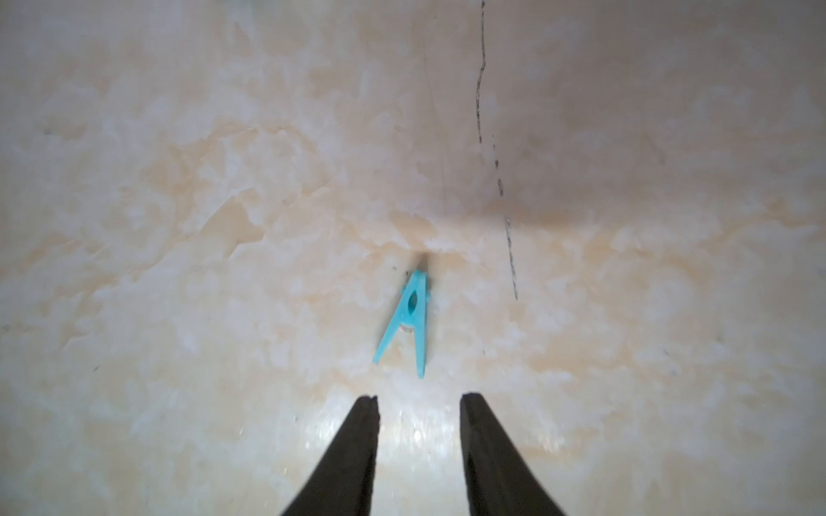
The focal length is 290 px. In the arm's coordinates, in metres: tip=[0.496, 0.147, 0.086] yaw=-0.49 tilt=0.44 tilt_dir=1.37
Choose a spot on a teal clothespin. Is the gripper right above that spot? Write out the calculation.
Teal clothespin: at (411, 310)
Going straight down, the gripper lands at: (433, 340)
Offset right in the picture: about -0.012 m
Offset up in the picture: about 0.018 m
Picture right, in the arm's axes = (cos(yaw), sin(yaw)) = (cos(-0.49), sin(-0.49)) = (0.882, -0.471)
Picture up, in the arm's axes = (-sin(yaw), cos(yaw)) = (0.471, 0.882)
Move = offset right * picture right + offset up * picture up = -0.012 * (0.882, -0.471) + 0.018 * (0.471, 0.882) = (-0.002, 0.022) m
Goal = tip + move = (0.496, 0.147) + (-0.002, 0.022) = (0.494, 0.169) m
Length of the move = sqrt((-0.002)^2 + 0.022^2) = 0.022 m
Lined up (within 0.02 m)? 0.022 >= 0.02, so no
